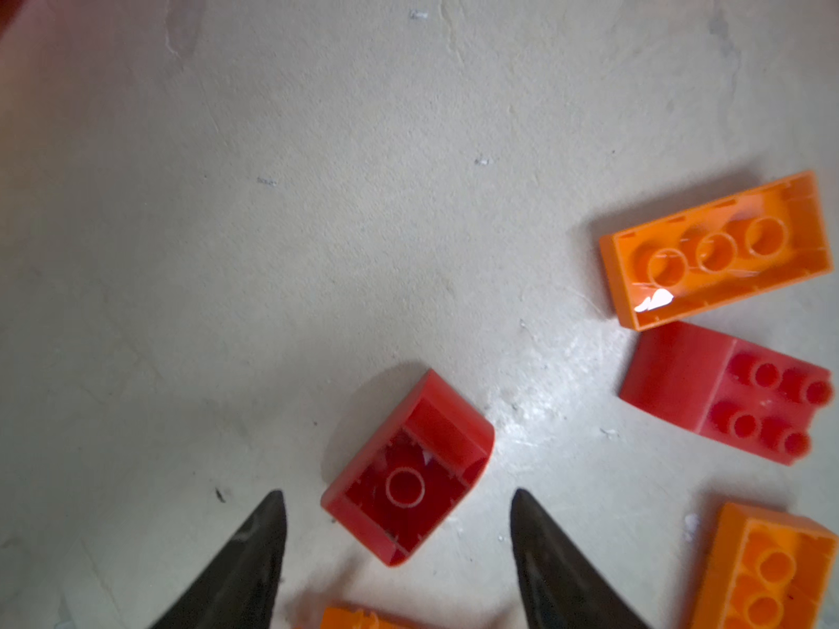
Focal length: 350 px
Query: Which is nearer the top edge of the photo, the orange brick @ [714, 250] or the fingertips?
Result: The orange brick @ [714, 250].
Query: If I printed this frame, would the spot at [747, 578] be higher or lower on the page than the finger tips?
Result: Lower.
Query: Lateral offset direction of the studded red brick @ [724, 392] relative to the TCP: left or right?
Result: Right.
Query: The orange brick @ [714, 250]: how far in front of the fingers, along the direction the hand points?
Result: Roughly 5.0 cm.
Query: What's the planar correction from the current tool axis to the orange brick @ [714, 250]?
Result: Right: 10.6 cm, then up: 5.0 cm.
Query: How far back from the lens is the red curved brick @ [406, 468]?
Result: Roughly 11.7 cm.
